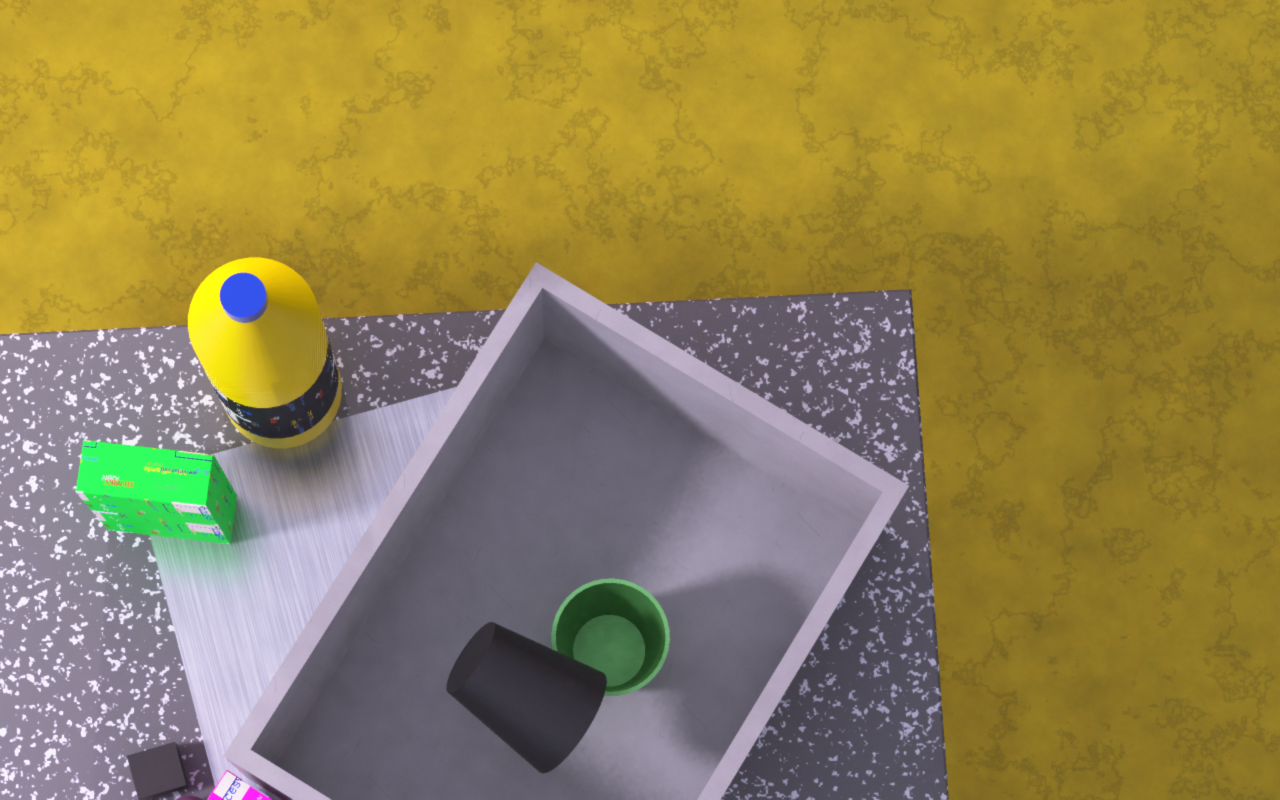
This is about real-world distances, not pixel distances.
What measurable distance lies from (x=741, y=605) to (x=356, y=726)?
11.52 inches

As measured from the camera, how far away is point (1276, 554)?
3.271 metres

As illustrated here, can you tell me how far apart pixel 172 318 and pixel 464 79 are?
374mm

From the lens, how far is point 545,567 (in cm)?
245.5

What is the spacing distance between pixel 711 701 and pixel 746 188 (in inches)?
39.01

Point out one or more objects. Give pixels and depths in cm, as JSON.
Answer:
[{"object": "cup", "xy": [527, 694], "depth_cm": 227.9}, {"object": "box", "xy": [157, 491], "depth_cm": 229.3}]

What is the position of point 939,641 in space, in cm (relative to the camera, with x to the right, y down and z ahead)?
(28.9, 23.3, 324.7)

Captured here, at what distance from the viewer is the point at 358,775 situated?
2422 millimetres

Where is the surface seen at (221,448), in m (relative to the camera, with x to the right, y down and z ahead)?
(-0.307, 0.036, 2.470)

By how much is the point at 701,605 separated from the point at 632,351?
0.713ft

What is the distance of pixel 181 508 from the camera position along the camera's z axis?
2.311 metres

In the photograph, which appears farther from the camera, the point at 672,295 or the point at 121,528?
the point at 672,295

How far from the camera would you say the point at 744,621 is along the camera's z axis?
2.450 meters

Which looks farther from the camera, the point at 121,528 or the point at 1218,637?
the point at 1218,637

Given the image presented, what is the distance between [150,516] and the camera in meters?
2.364

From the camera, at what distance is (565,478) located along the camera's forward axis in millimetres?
2468

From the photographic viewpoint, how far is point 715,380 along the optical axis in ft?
7.592
